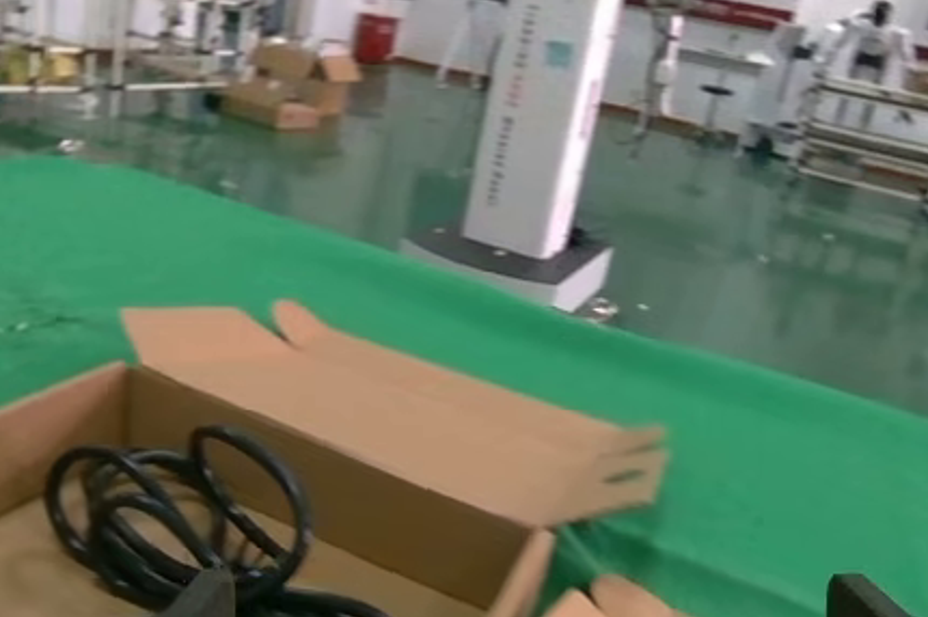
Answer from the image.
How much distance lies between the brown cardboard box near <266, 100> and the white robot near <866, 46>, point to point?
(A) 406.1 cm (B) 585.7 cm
(A)
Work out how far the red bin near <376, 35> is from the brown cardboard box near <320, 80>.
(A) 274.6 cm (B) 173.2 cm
(B)
